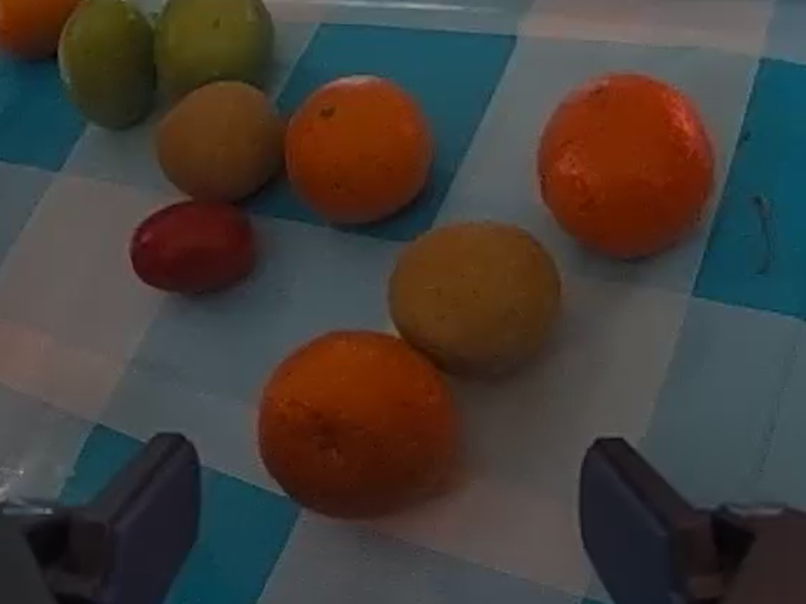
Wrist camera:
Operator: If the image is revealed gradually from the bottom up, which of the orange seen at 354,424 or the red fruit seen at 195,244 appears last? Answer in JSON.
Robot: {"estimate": "the red fruit"}
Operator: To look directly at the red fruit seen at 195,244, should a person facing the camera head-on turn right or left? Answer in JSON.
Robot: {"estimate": "right"}
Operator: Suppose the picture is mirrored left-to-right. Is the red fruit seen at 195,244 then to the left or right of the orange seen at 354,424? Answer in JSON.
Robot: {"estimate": "right"}
